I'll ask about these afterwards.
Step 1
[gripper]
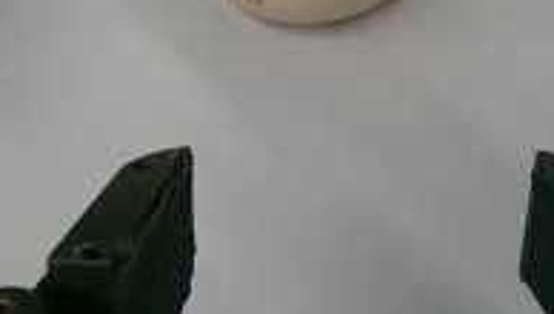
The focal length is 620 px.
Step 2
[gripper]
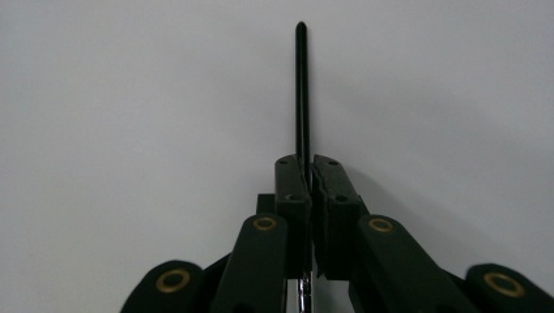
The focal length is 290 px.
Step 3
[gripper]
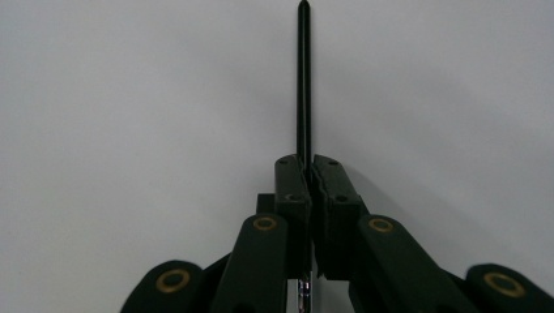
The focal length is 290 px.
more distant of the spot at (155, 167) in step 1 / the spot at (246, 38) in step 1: the spot at (246, 38) in step 1
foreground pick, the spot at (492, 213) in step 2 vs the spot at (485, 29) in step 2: the spot at (492, 213) in step 2
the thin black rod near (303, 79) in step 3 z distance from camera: 122 mm
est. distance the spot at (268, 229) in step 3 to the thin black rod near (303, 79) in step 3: 75 mm
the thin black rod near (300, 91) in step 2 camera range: 129 mm
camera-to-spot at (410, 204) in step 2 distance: 111 mm
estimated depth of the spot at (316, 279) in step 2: 90 mm
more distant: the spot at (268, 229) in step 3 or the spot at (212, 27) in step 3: the spot at (212, 27) in step 3
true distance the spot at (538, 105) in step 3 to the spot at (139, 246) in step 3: 169 mm
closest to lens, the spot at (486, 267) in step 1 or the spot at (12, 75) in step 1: the spot at (486, 267) in step 1
